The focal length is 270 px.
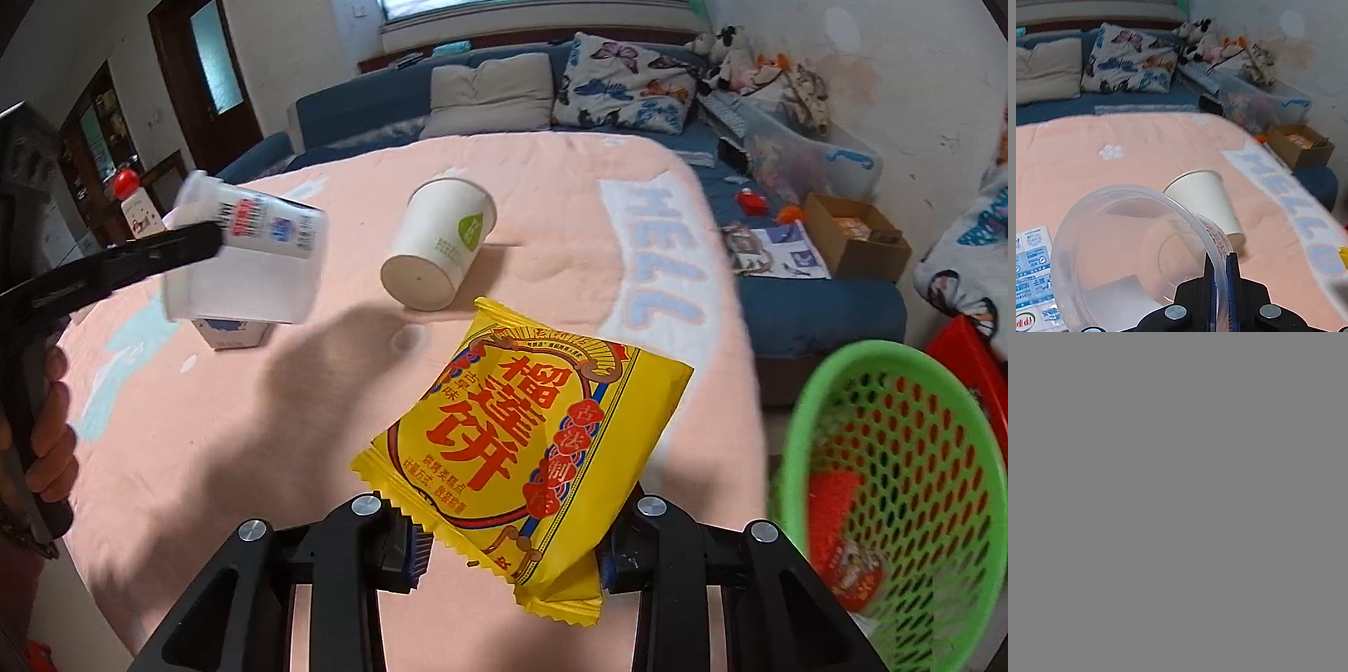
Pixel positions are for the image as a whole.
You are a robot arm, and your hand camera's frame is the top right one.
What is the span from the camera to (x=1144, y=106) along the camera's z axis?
4.681 feet

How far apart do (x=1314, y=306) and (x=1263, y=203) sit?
0.164 m

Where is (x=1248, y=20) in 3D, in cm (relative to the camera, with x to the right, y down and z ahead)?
(39.1, -94.6, 149.8)

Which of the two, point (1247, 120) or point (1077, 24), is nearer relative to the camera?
point (1247, 120)

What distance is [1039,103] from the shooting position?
139.9cm

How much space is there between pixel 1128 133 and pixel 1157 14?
228.0 cm

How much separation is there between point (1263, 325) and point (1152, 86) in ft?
5.485

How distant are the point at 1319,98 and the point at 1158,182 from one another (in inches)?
43.13

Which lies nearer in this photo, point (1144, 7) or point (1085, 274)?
point (1085, 274)

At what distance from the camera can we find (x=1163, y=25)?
82.53 inches

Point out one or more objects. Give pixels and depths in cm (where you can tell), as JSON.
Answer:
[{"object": "milk carton", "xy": [1025, 289], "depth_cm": 16.5}, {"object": "white paper cup", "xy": [1207, 202], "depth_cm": 26.1}, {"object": "clear plastic tub", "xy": [1131, 258]}]

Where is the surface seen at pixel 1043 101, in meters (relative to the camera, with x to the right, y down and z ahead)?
(-0.832, -0.397, 1.418)

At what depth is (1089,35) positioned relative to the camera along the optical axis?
159.9cm

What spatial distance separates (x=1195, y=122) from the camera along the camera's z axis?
0.550m

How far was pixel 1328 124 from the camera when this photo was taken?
3.658ft

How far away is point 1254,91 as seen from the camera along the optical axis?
1127 mm

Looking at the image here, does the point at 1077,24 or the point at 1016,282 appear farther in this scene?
the point at 1077,24

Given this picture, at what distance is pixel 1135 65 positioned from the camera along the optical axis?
1.644 m
